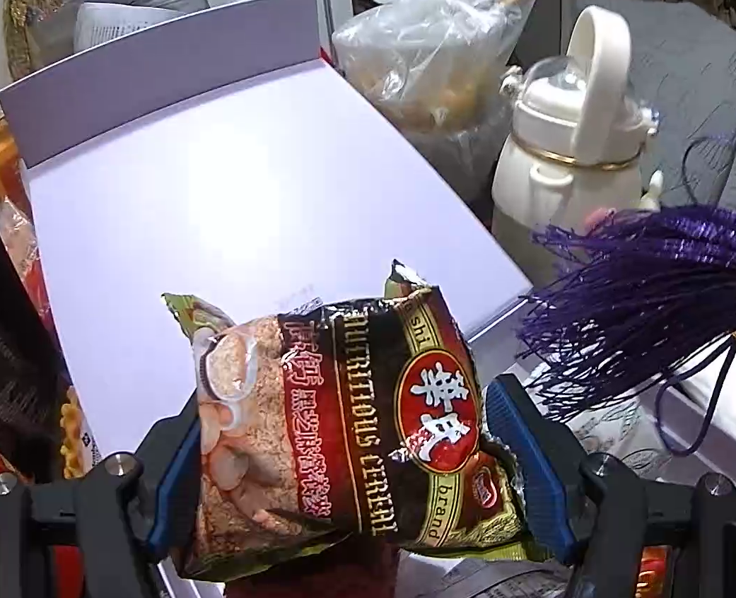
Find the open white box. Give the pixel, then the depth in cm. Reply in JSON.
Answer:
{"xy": [246, 208], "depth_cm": 21.3}

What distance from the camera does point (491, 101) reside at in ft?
1.04

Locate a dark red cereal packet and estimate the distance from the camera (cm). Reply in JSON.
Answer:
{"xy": [338, 420], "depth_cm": 8.7}

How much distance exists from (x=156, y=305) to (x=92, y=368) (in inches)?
1.70

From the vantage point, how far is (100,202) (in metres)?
0.20

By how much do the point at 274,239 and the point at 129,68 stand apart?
147mm

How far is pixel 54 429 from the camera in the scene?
0.20m

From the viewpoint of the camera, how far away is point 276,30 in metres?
0.25

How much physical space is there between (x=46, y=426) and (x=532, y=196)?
0.32 meters

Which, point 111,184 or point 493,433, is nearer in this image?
point 493,433

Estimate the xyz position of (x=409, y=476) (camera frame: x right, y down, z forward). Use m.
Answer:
(0.009, 0.037, 0.086)

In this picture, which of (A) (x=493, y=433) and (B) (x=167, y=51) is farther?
(B) (x=167, y=51)

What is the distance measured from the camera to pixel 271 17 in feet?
0.79

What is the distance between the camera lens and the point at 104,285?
0.18 m

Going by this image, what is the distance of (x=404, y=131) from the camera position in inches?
12.24

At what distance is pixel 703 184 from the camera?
1.604 ft

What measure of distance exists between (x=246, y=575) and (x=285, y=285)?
135 millimetres

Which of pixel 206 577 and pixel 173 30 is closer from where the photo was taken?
pixel 206 577

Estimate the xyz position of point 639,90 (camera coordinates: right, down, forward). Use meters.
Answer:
(0.473, -0.346, 0.576)
